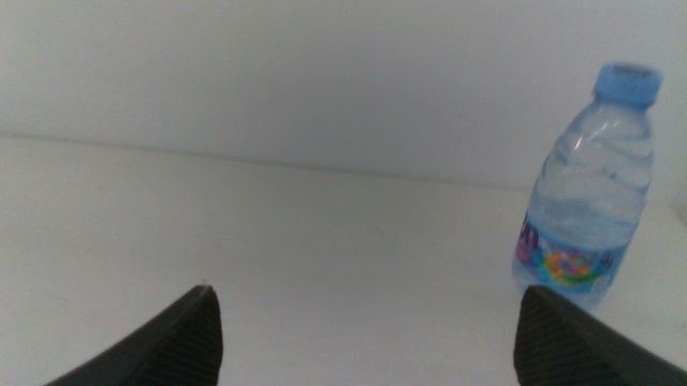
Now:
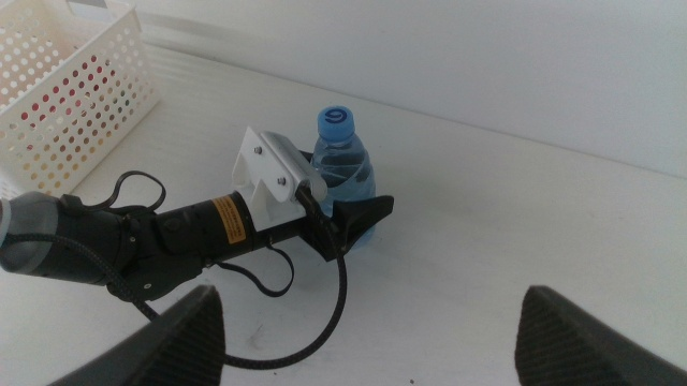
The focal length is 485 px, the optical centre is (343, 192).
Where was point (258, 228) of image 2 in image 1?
moved
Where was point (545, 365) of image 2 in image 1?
on the gripper
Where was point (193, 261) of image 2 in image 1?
moved
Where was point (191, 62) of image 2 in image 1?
out of view
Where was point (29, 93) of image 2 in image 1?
out of view
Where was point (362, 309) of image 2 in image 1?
out of view
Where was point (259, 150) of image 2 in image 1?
moved
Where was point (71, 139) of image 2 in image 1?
out of view
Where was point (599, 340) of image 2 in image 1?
on the gripper
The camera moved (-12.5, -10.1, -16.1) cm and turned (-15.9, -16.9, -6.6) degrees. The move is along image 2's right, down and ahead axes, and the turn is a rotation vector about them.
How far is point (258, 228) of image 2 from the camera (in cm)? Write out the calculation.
Same point in image 1: it moved, so can't triangulate
Depth by eye ≈ 42.3 cm
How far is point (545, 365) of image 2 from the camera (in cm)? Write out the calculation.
Same point in image 1: it moves with the camera, so can't triangulate
Depth by eye ≈ 10.3 cm
